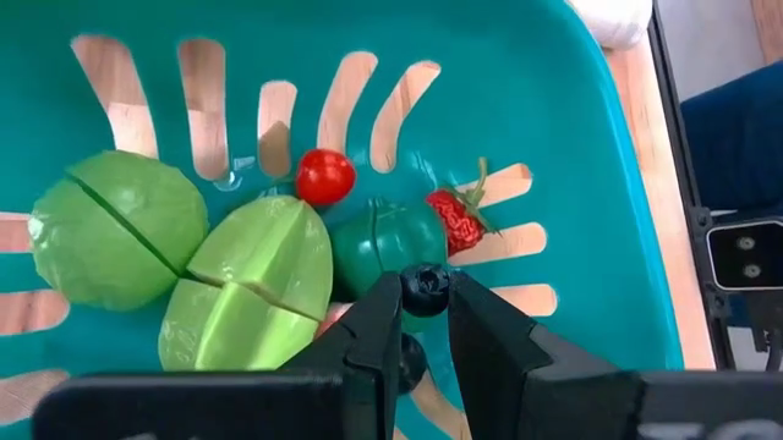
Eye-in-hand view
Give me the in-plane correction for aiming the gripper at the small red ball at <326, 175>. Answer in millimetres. 39 to the left and 18 up
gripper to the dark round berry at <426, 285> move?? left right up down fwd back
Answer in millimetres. 2 to the left, 5 up and 5 back
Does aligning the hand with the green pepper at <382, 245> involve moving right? No.
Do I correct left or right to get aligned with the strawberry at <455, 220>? right
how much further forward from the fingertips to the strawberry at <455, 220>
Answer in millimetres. 65
